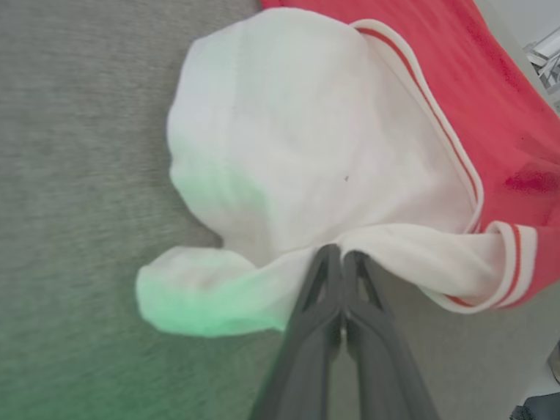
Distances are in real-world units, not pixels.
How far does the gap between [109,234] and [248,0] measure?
0.468 ft

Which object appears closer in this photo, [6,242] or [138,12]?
[6,242]

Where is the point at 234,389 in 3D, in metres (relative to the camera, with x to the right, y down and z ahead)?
(-0.015, 0.059, 0.120)

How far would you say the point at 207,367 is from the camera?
118 mm

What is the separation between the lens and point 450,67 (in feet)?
0.886

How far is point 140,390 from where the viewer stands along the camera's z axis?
0.107m

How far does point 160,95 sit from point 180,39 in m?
0.032

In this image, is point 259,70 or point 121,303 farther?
point 259,70

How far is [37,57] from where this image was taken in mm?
127

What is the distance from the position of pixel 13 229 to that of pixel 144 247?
0.106ft

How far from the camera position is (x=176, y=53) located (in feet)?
0.507

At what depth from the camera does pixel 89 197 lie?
119mm

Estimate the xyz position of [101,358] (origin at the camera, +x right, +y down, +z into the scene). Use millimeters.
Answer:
(-48, 41, 106)

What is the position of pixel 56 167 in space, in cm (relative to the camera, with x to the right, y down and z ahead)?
(-6.4, -1.2, 11.7)

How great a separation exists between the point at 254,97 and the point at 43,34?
7.3 cm

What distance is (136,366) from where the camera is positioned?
10.9 cm

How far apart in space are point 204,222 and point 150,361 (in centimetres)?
4.6

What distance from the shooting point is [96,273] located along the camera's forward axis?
11.2 centimetres

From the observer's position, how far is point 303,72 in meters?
0.175

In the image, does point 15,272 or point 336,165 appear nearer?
point 15,272

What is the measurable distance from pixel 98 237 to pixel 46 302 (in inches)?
0.84
